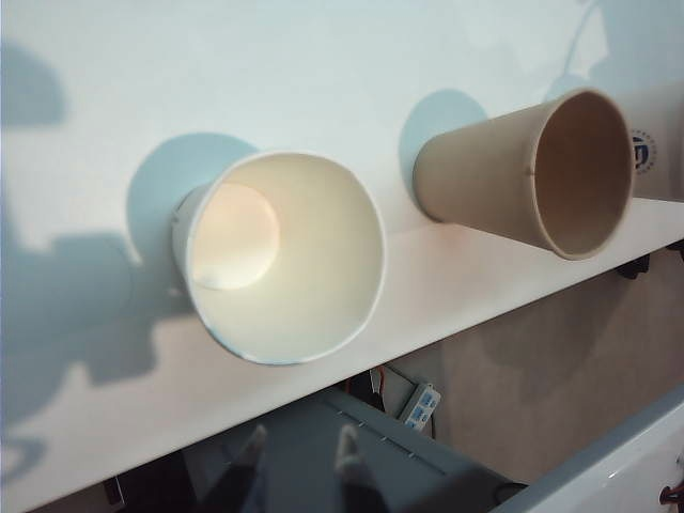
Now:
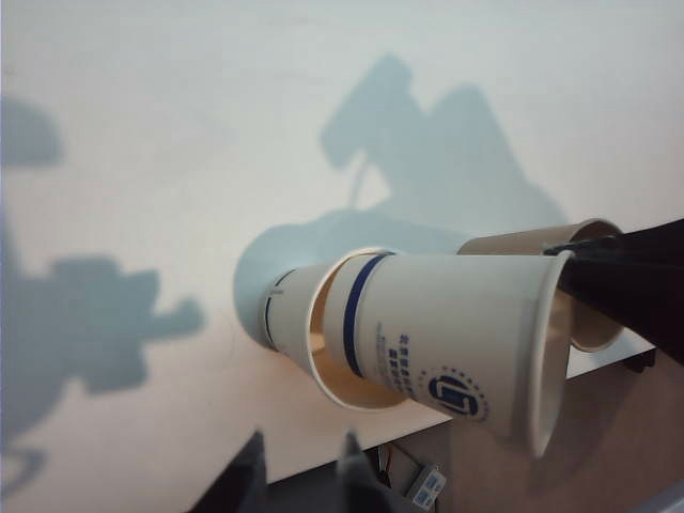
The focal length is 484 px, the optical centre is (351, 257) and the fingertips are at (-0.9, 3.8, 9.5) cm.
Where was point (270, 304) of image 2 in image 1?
[172, 235]
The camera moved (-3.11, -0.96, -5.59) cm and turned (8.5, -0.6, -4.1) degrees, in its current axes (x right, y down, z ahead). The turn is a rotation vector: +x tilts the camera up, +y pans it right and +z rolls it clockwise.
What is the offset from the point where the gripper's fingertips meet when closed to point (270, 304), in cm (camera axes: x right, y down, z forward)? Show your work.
Same point in image 1: (172, 235)
Lens distortion: small
With the camera's turn undone = (172, 235) rotated by (-8.5, 0.6, 4.1) degrees = (177, 294)
Disparity in x = 177 - 270 = -93 px
Pixels from centre = 177 - 351 = -174 px
Depth = (focal length * move right - pixels from centre * move ahead) / disparity = (484 * (-3.11) - (-174) * (-5.59)) / (-93) = (-1505.24 - 972.66) / (-93) = -2477.9 / (-93) = 26.6 cm
Right of the camera = (x - centre x) * depth / focal length = (270 - 351) * 26.6 / 484 = -4.5 cm
Down from the camera = (y - centre y) * depth / focal length = (304 - 257) * 26.6 / 484 = 2.6 cm
From the fingertips = (right, down, depth) - fingertips = (-4.5, 2.6, 26.6) - (-0.9, 3.8, 9.5) = (-3.6, -1.2, 17.1) cm
Between the fingers? no
